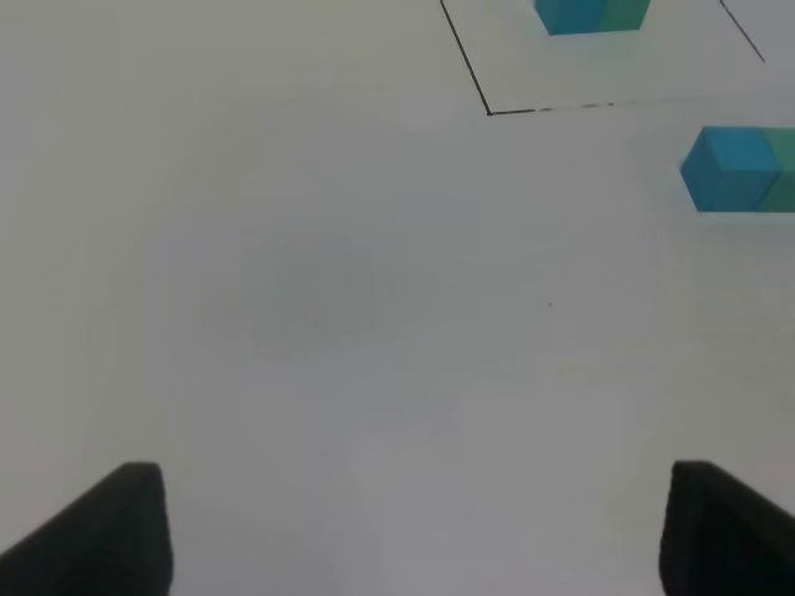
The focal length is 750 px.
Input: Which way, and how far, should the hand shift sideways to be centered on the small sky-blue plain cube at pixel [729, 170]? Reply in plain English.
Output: The left/right gap between the gripper fingers and the small sky-blue plain cube at pixel [729, 170] measures 8.0 inches to the right.
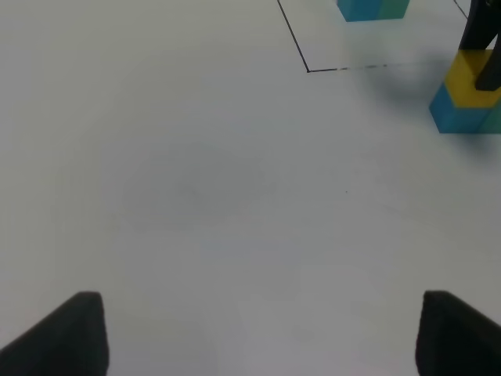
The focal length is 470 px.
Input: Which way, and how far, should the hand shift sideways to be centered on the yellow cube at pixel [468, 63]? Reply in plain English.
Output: The left/right gap between the gripper fingers and the yellow cube at pixel [468, 63] measures 8.0 inches to the right.
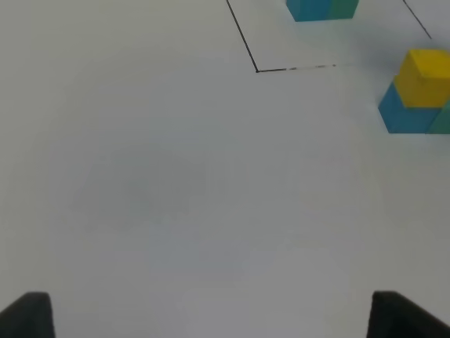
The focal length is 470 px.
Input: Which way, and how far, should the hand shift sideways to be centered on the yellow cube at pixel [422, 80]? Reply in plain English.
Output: The left/right gap between the gripper fingers and the yellow cube at pixel [422, 80] measures 8.0 inches to the right.
